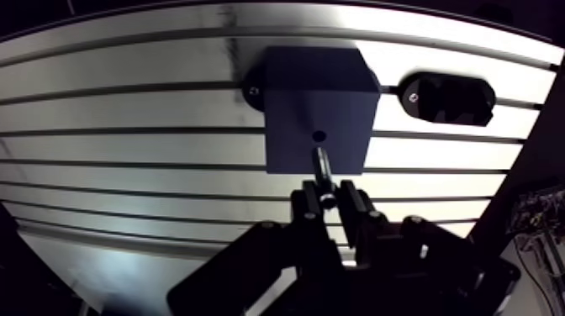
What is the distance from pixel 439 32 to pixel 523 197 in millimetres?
2164

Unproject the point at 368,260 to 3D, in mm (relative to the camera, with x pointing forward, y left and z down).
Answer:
(120, -39, 39)

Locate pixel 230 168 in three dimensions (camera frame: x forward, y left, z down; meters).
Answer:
(0.347, 0.043, 0.008)

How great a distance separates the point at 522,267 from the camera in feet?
5.811

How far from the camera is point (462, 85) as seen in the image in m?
0.247

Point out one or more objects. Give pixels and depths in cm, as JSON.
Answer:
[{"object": "slotted bench", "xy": [125, 109], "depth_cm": 29.6}, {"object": "dark block", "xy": [316, 101], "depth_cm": 20.2}, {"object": "dark holder", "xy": [446, 97], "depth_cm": 24.0}]

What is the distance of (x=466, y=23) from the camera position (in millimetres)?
216

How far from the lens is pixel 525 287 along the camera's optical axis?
5.548 feet

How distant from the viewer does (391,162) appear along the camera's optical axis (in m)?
0.328

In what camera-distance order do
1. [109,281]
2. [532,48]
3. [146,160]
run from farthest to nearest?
[109,281] → [146,160] → [532,48]

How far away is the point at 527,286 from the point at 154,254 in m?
2.497

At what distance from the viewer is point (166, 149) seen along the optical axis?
1.080ft

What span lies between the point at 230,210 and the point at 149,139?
0.137 m

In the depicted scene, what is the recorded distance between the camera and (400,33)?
0.231m

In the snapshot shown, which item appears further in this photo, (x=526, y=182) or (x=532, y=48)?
(x=526, y=182)

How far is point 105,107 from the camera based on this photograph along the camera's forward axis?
0.294m

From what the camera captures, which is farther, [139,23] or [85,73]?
[85,73]

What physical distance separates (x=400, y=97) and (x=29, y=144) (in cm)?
43.8
